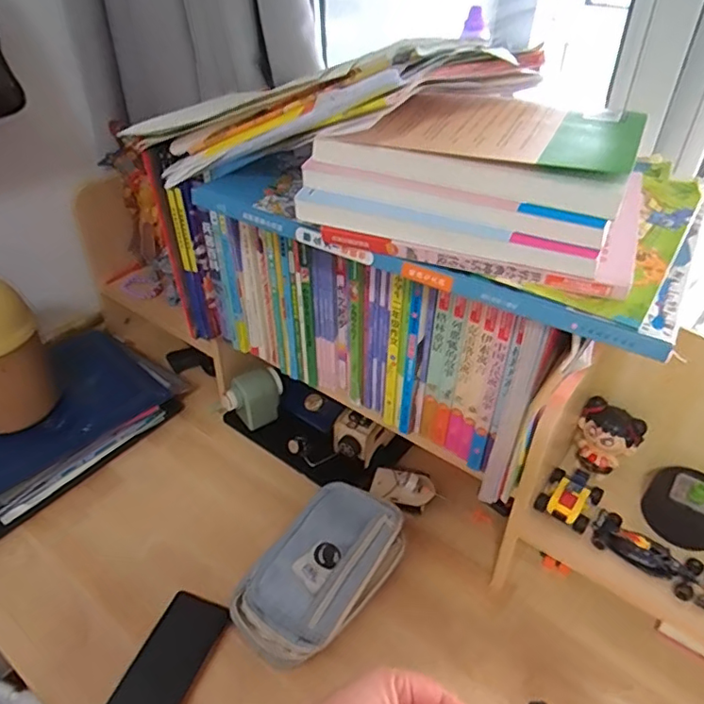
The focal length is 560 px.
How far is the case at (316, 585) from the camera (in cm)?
66.8
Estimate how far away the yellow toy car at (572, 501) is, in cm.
62.5
